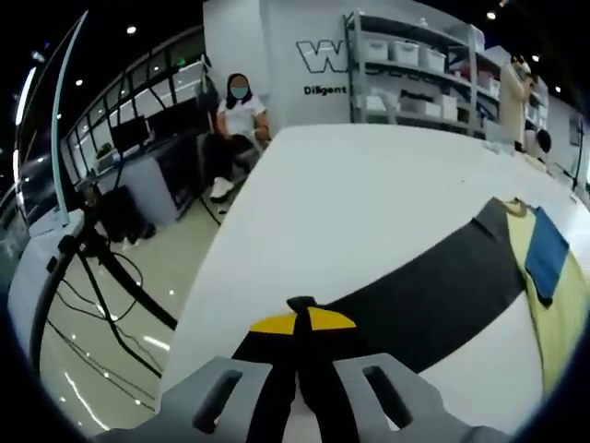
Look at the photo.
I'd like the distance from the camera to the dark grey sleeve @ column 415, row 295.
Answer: 15 centimetres
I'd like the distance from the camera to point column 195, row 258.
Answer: 129 centimetres
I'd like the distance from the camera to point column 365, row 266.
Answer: 19 centimetres
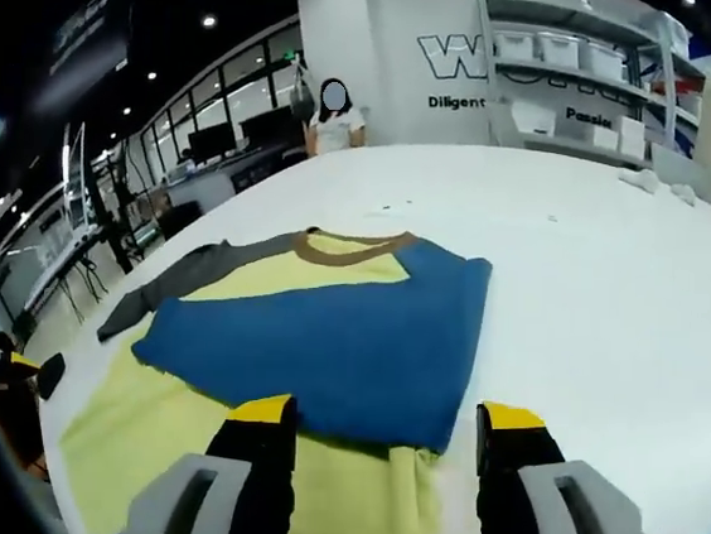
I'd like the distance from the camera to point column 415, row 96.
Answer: 204 centimetres
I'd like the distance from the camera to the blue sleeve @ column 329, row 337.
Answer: 18 centimetres
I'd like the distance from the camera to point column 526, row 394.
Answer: 11 centimetres
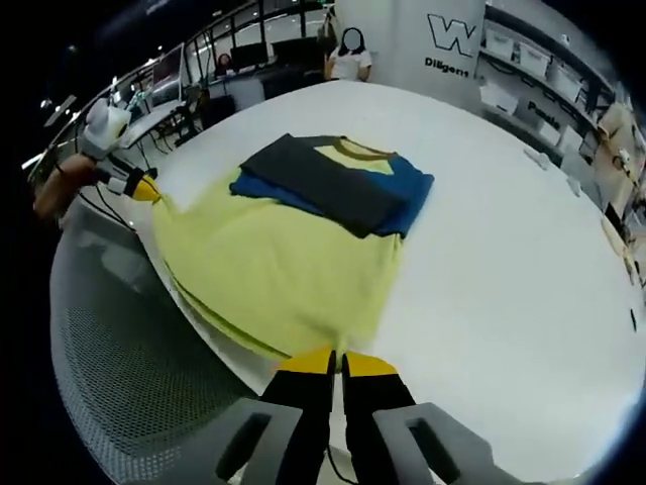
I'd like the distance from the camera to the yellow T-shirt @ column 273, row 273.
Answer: 23 centimetres
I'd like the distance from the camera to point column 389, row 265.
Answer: 24 centimetres
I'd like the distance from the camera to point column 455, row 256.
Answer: 25 centimetres
